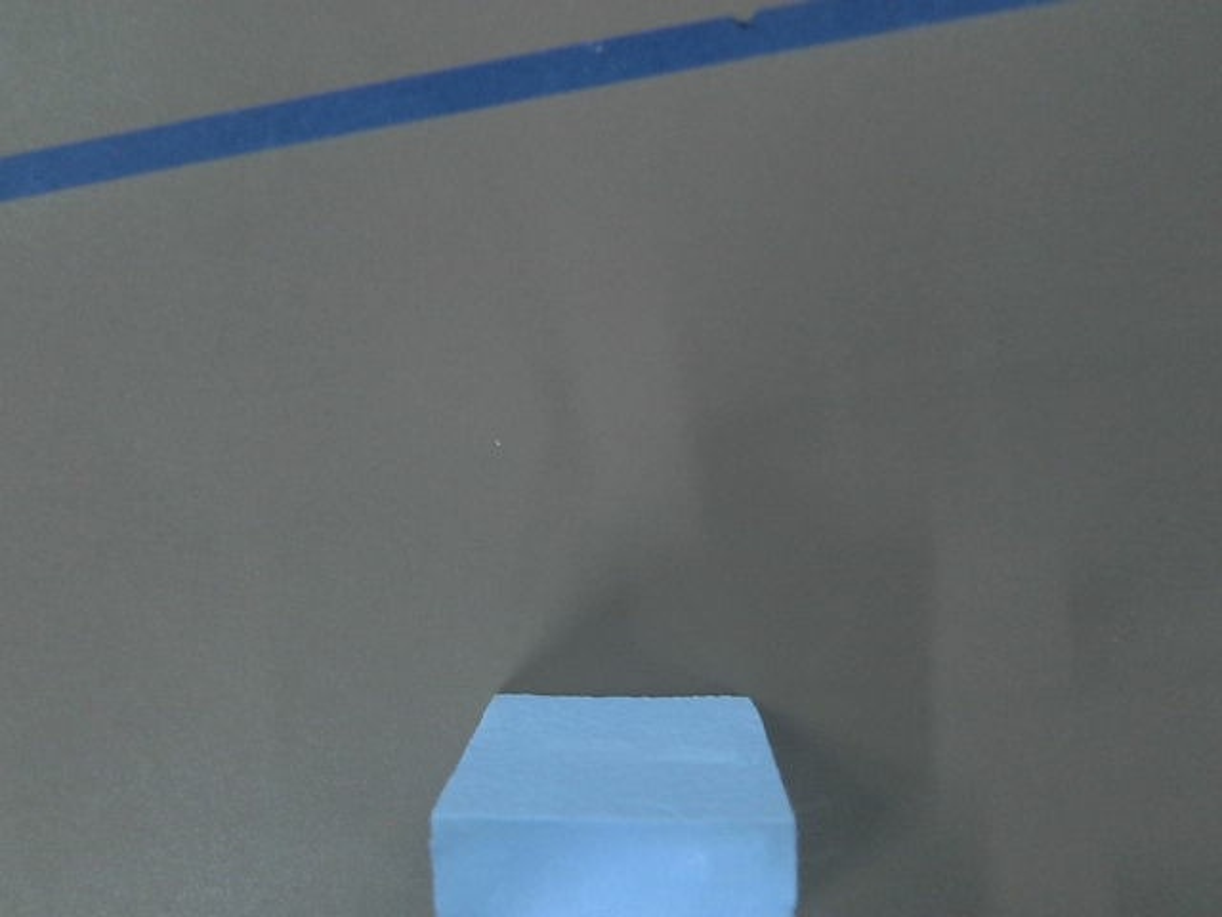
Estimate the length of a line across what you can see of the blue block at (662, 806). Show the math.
Actual size ~ 5.6 cm
Opposite edges: (436, 806), (789, 806)
Size in pixels = 789 - 436 = 353 px
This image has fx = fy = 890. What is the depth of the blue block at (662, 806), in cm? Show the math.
Distance from the camera = focal length * actual size / size in pixels = 890 * 5.6 / 353 = 14.1 cm
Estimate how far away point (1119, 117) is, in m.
0.185
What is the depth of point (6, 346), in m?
0.200
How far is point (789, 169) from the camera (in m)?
0.190
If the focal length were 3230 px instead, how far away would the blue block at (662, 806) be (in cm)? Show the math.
Distance from the camera = focal length * actual size / size in pixels = 3230 * 5.6 / 353 = 51.2 cm
